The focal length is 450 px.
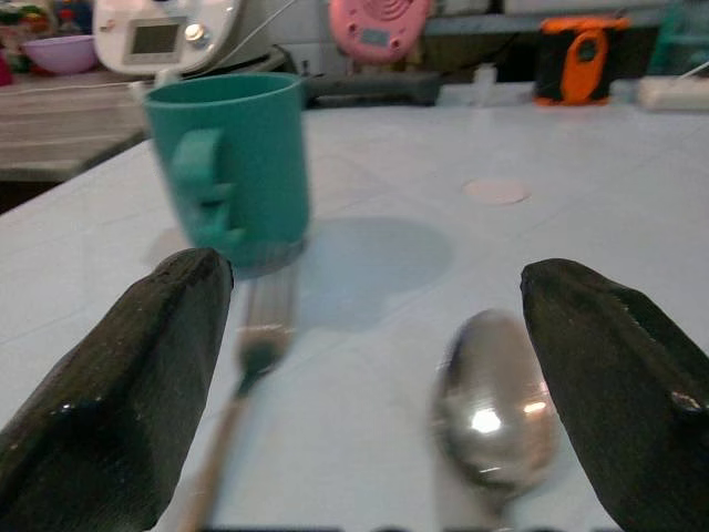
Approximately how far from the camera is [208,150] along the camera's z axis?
0.591 feet

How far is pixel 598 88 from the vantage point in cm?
48.2

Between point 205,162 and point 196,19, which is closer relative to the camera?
point 205,162

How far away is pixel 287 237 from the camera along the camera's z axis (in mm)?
239

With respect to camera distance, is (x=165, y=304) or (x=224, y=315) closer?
(x=165, y=304)

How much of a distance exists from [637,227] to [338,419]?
21.9cm

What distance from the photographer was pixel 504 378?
147mm

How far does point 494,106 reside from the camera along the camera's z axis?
20.40 inches

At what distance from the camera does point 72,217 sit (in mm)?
332

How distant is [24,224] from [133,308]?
32.9 cm

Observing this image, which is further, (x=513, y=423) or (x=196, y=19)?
(x=196, y=19)

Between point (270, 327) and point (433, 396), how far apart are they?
78mm

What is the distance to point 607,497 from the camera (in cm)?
7.2

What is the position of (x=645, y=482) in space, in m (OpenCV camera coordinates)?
(0.042, 0.032, 0.063)

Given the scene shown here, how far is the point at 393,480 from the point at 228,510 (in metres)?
0.052

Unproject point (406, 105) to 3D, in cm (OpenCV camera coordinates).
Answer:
(6.7, -18.6, 54.7)

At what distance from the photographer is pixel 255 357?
0.620ft

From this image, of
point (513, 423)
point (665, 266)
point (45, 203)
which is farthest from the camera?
point (45, 203)

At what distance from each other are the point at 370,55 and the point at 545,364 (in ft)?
1.861

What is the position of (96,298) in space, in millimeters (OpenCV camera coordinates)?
(-135, 21, 237)

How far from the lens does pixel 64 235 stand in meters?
0.307

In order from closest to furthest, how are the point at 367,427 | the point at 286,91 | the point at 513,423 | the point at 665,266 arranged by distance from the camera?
the point at 513,423, the point at 367,427, the point at 286,91, the point at 665,266

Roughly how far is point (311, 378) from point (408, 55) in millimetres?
526
